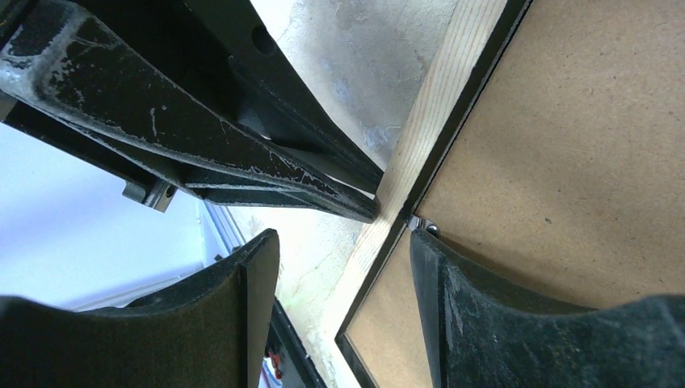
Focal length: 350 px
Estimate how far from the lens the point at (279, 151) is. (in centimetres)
12.1 centimetres.
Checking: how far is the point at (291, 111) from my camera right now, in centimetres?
12.3 centimetres.
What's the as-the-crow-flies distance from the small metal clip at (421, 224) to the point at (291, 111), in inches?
2.8 inches.
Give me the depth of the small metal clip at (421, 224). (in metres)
0.149 metres.
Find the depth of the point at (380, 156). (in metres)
0.178 metres.
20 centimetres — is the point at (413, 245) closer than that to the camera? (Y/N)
Y.
